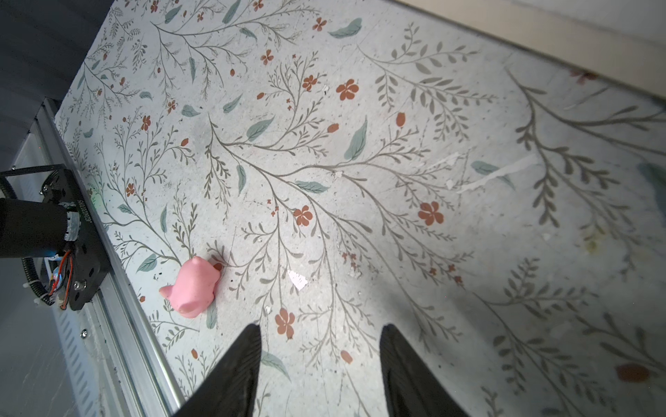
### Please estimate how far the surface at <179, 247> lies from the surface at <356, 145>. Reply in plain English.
As the crow flies, the surface at <179, 247> to the surface at <356, 145> is 0.191 meters.

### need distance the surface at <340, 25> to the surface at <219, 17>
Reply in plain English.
The surface at <340, 25> and the surface at <219, 17> are 0.153 meters apart.

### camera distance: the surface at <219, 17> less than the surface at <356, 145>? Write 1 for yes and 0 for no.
0

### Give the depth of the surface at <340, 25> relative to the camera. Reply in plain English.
From where the picture was taken, the surface at <340, 25> is about 0.190 meters away.

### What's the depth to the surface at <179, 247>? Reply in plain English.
Measured from the camera, the surface at <179, 247> is 0.227 meters away.

